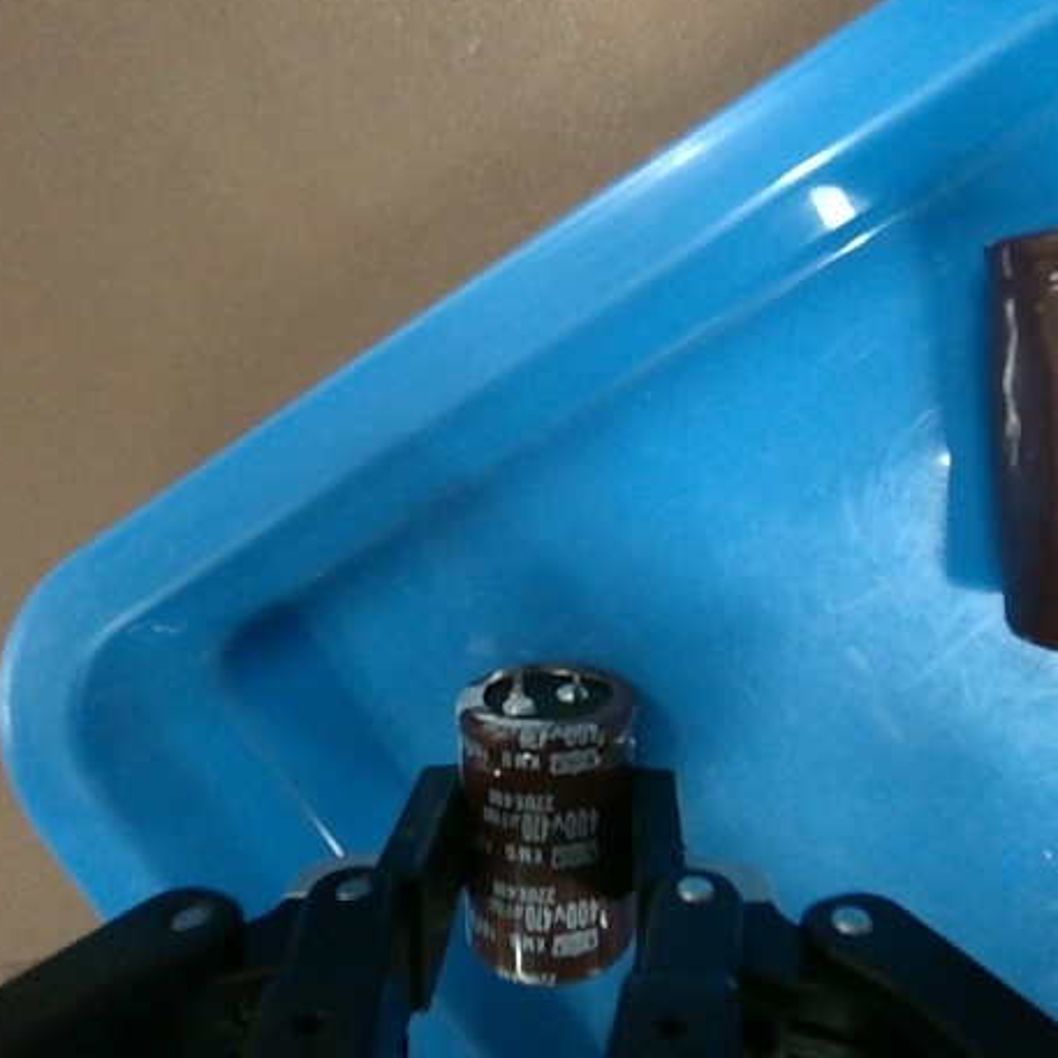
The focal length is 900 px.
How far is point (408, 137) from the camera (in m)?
0.150
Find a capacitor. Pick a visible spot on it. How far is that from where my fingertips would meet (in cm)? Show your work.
Where the fingertips would meet: pixel (545, 851), depth ≈ 16.4 cm
Capacitor: pixel (545, 818), depth ≈ 14.1 cm
Ahead = object depth - fingertip depth = 14.1 - 16.4 = -2.3 cm
Right of the fingertips ≈ 0.1 cm
Down from the fingertips ≈ -1.4 cm
Total distance = √(ahead² + right² + down²) = √((-2.3)² + 0.1² + (-1.4)²) = 2.7 cm
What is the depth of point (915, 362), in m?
0.148
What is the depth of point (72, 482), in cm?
16.9
